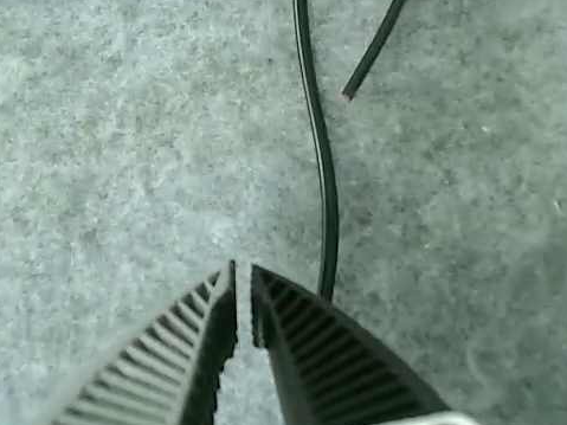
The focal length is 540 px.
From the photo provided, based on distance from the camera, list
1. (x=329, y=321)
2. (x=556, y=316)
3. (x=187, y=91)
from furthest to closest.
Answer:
(x=187, y=91) > (x=556, y=316) > (x=329, y=321)

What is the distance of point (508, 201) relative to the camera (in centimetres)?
13.9

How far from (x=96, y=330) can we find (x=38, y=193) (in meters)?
0.044

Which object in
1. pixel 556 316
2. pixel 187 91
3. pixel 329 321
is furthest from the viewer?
pixel 187 91

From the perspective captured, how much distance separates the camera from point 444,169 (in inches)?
5.61

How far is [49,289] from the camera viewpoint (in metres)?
0.158

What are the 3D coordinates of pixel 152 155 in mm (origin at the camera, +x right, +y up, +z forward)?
(-38, 17, 156)

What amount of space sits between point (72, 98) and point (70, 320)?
0.065 metres

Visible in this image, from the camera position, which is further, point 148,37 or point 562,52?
point 148,37

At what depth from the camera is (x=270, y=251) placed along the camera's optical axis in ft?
0.488

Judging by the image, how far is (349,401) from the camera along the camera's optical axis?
0.278 feet

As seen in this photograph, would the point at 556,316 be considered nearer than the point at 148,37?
Yes

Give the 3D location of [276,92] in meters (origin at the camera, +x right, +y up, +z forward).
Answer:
(-0.002, 0.034, 0.152)

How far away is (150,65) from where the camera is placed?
0.159 m

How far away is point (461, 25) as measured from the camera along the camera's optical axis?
0.474 feet

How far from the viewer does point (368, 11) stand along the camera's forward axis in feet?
0.490

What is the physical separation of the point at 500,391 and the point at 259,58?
10.9 cm

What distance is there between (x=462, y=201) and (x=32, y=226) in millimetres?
123

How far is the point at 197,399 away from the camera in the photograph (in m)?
0.088

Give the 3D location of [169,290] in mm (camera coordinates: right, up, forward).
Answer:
(-32, -22, 152)

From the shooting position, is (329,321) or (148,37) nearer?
(329,321)

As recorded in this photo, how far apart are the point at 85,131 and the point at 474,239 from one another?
114mm

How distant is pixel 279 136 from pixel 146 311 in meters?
0.062
